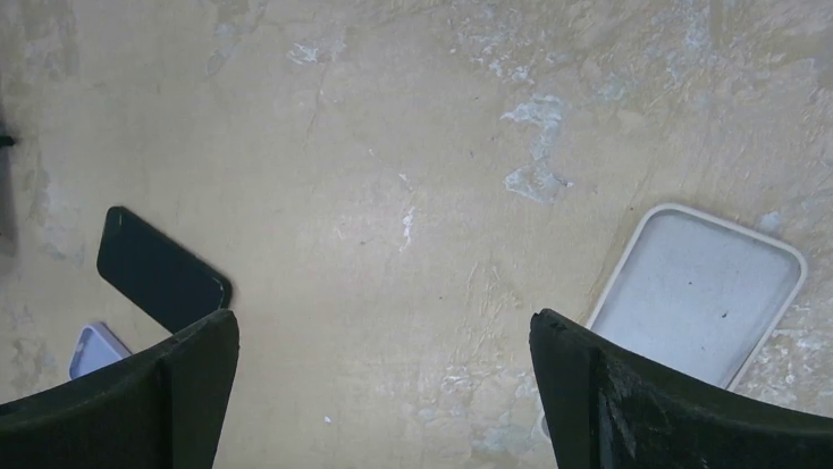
**Question:** fingertips to the black phone at 174,286 under 10 centimetres? Return a boolean.
**Answer:** false

